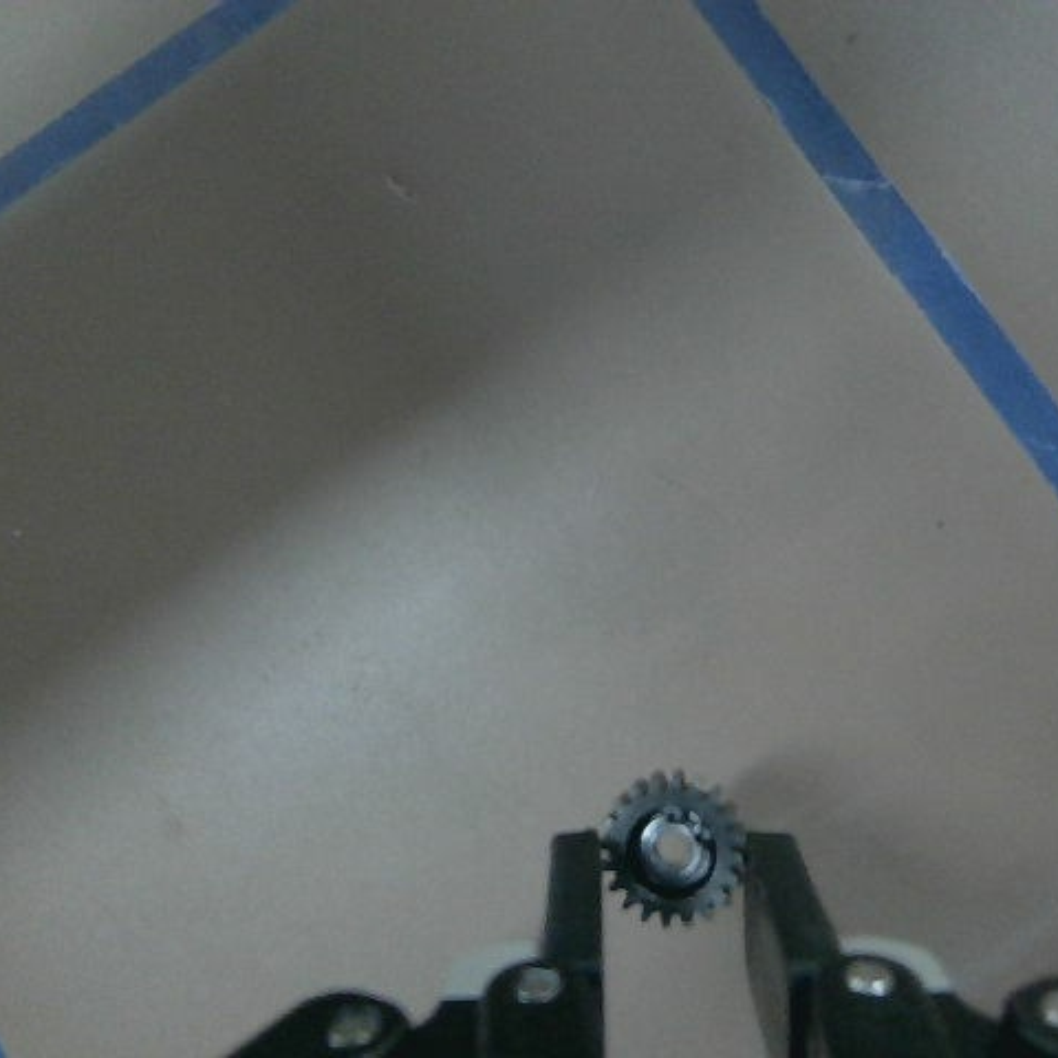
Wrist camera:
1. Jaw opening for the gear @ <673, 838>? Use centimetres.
2.2 cm
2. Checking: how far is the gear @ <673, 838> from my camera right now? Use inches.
6.3 in
